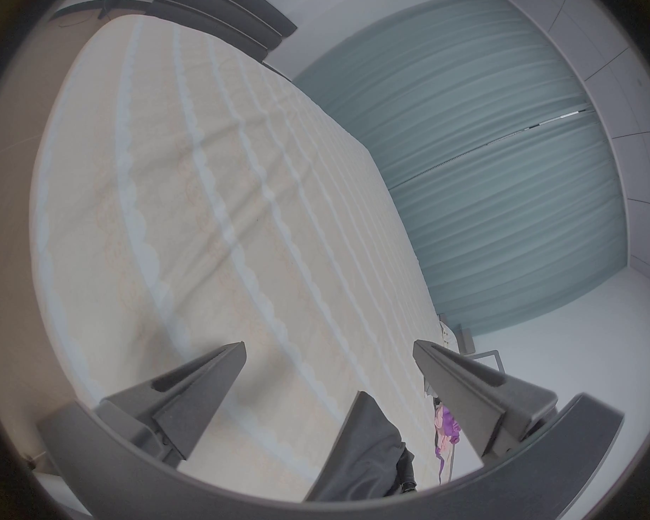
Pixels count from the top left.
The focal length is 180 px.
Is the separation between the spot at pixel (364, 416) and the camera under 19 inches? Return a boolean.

true

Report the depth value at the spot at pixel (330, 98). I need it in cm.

Roughly 143.9 centimetres from the viewpoint.

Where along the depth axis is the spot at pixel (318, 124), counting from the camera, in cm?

About 48.3 centimetres from the camera.

